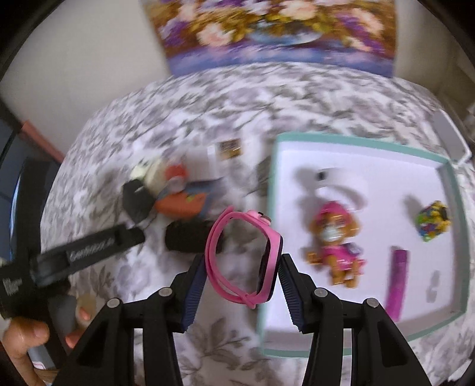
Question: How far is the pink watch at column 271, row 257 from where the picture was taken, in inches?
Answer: 4.3 in

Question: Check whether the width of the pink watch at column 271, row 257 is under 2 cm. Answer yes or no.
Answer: no

